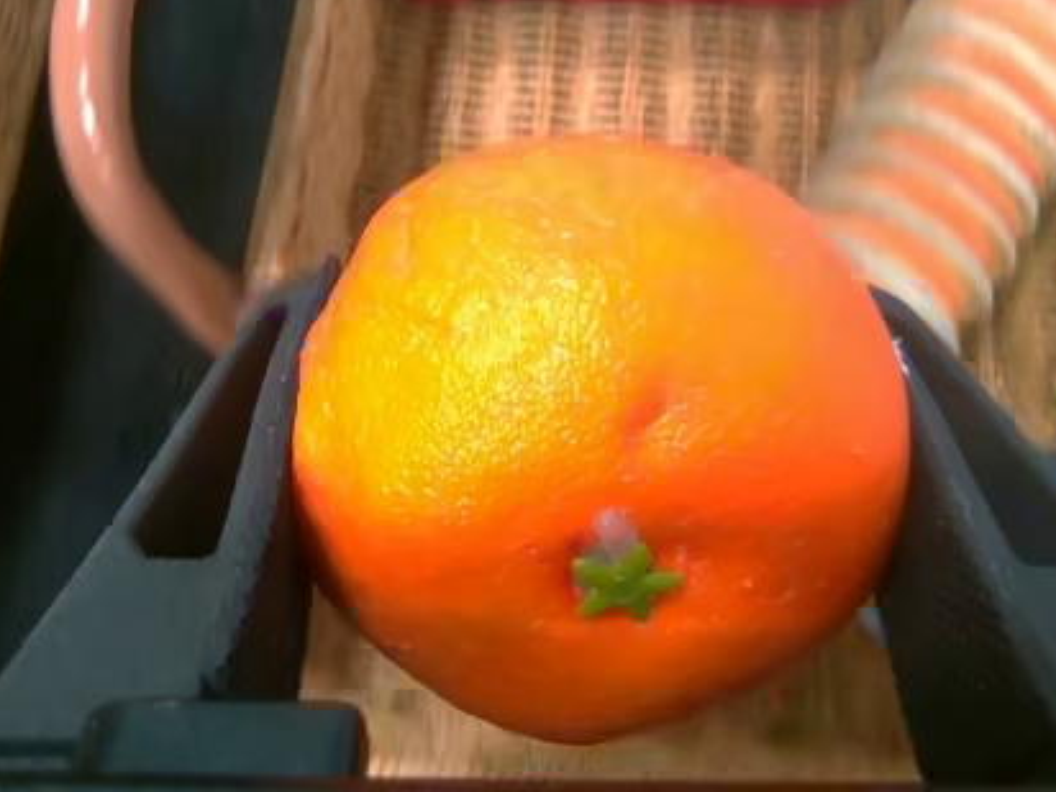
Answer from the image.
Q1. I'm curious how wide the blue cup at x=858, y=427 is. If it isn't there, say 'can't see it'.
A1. can't see it

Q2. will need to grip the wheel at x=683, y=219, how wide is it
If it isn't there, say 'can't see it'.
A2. can't see it

Q3. The round orange fruit at x=601, y=437: how wide? If it isn't there, say 'can't see it'.
A3. 6.9 centimetres.

